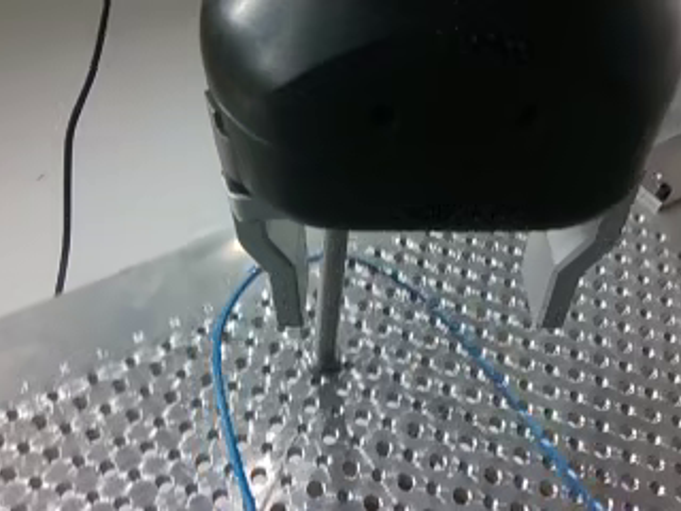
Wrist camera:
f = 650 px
1. In this picture, how far from the camera is the spot at (45, 401)? I need it in centimeters.
About 33.6 centimeters
2. In this picture, how far from the camera is the perforated table near (662, 407)? I need it in centimeters.
About 35.3 centimeters
3. In this picture, how far from the camera is the upright post near (328, 299)? I need it in centimeters.
About 31.0 centimeters
4. In this picture, how far from the camera is the spot at (590, 409)? I need it in centimeters.
About 34.9 centimeters
5. In this picture, how far from the camera is the spot at (156, 433)? I need it in centimeters.
About 32.8 centimeters
6. In this picture, how far from the camera is the spot at (352, 431)? I need it in centimeters.
About 33.4 centimeters
7. How far does the camera sit from the spot at (560, 403)? I need it in centimeters.
About 35.0 centimeters
8. Compute the depth of the spot at (296, 454) in camera coordinates. I need it in centimeters.
About 32.9 centimeters
